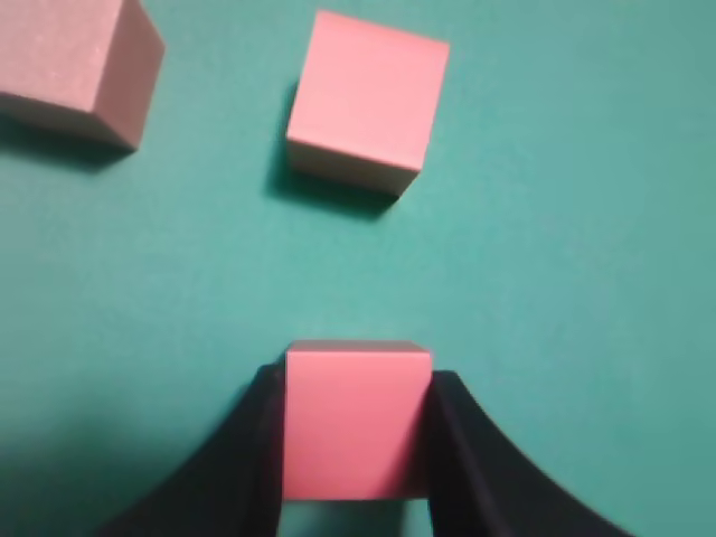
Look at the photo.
Which lies at a shorter distance from the camera: the spot at pixel (341, 367) or the spot at pixel (252, 44)?
a: the spot at pixel (252, 44) b: the spot at pixel (341, 367)
b: the spot at pixel (341, 367)

Work out how far the spot at pixel (341, 367) is from the spot at pixel (500, 384).
a: 23.5 centimetres b: 6.5 centimetres c: 12.4 centimetres d: 3.4 centimetres
b: 6.5 centimetres

How far is the spot at pixel (143, 410) away from the spot at pixel (305, 321)?
a: 2.2 centimetres b: 4.8 centimetres
b: 4.8 centimetres

I want to know how far the spot at pixel (283, 288) is from the camera.
a: 7.2 centimetres b: 15.0 centimetres c: 31.3 centimetres d: 3.4 centimetres
b: 15.0 centimetres

How much is the distance from the spot at pixel (283, 288) to the spot at pixel (63, 450)?
a: 7.0 centimetres b: 3.3 centimetres c: 1.5 centimetres d: 0.7 centimetres
a: 7.0 centimetres

how far away is the spot at pixel (63, 450) from the camera in this shot
a: 14.3 centimetres b: 23.3 centimetres c: 8.7 centimetres
a: 14.3 centimetres

Say the depth of the spot at pixel (500, 384).
a: 7.8 centimetres b: 16.0 centimetres
b: 16.0 centimetres

depth from camera for the spot at pixel (143, 410)
a: 14.5 centimetres b: 7.8 centimetres c: 4.2 centimetres d: 2.3 centimetres
a: 14.5 centimetres

